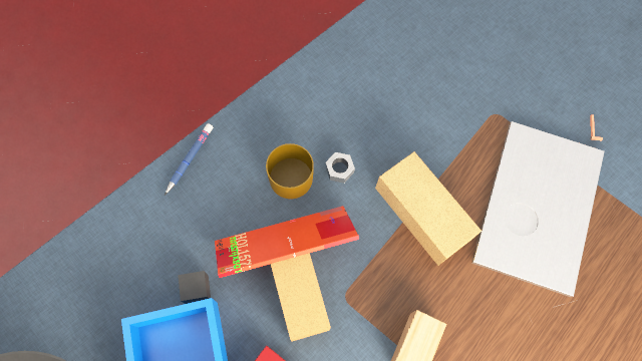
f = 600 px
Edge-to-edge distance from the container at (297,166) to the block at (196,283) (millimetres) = 128
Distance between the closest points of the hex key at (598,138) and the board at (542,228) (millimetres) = 14
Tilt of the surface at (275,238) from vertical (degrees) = 46
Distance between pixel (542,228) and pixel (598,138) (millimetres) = 150
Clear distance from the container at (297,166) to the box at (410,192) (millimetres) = 78
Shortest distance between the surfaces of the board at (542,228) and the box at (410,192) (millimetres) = 7
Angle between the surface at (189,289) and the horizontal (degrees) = 0
